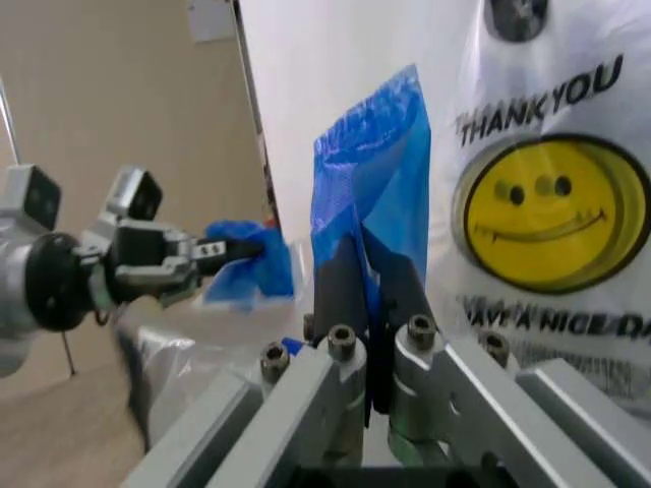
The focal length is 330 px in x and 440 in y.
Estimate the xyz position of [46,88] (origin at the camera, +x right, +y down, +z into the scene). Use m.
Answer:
(-1.567, -0.672, 1.832)

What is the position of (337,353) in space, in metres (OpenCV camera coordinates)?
(0.004, 0.021, 0.087)

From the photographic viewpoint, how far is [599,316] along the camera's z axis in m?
0.290

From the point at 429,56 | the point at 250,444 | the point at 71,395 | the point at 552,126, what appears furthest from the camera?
the point at 71,395

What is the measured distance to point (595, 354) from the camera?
293 mm

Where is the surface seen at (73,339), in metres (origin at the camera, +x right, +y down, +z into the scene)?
(-1.537, 0.423, 1.998)

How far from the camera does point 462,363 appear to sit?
7.6 centimetres

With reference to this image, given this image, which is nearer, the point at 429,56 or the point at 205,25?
the point at 429,56

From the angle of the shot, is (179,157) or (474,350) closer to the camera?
(474,350)

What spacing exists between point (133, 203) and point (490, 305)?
0.379 m

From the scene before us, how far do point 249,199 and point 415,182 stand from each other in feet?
7.502

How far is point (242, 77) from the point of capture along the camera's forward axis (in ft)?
7.389

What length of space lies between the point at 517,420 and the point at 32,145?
2.476 m

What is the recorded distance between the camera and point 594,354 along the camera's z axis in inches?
11.57

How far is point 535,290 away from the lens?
327 millimetres

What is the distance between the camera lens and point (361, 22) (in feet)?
1.813

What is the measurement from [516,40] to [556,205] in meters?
0.131

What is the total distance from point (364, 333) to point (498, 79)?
33.8cm

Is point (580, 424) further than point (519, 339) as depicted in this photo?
No

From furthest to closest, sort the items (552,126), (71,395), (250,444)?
1. (71,395)
2. (552,126)
3. (250,444)

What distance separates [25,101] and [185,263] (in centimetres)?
224.3

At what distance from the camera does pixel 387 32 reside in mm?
508

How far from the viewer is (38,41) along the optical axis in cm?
180.4
